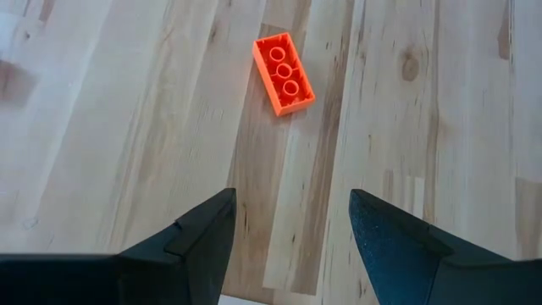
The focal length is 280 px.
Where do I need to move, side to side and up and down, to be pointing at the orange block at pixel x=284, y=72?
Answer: left 1 millimetre, up 42 millimetres
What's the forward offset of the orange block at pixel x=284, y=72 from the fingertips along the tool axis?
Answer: 150 millimetres
